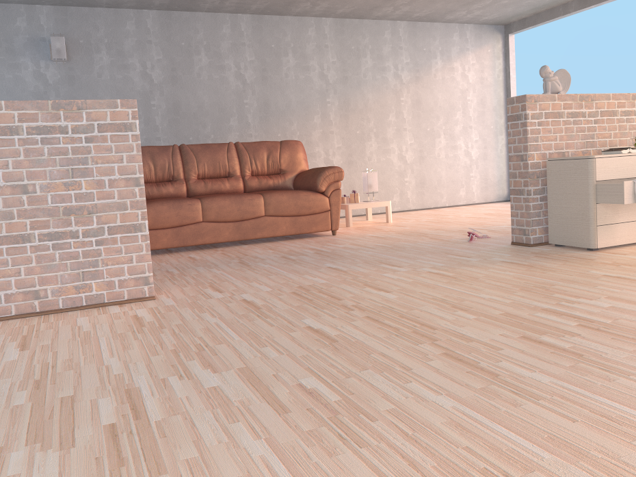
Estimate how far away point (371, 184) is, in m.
6.742
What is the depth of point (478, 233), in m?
4.886
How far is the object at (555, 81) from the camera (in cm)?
436.9
